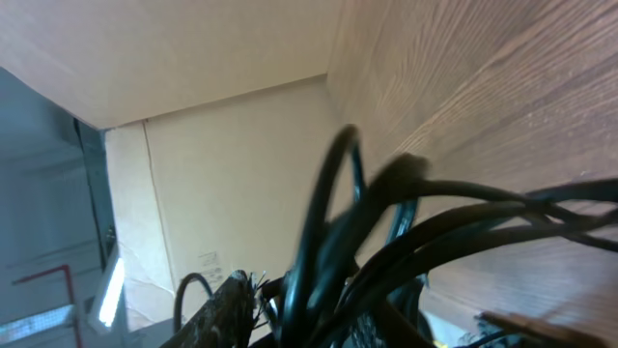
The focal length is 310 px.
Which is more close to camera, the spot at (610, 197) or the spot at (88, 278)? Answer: The spot at (610, 197).
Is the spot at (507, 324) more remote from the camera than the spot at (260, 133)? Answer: No.
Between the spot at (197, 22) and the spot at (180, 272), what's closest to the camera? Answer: The spot at (197, 22).
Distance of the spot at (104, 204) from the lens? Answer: 318.6 cm.
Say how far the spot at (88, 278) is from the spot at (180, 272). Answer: 272.5 cm.
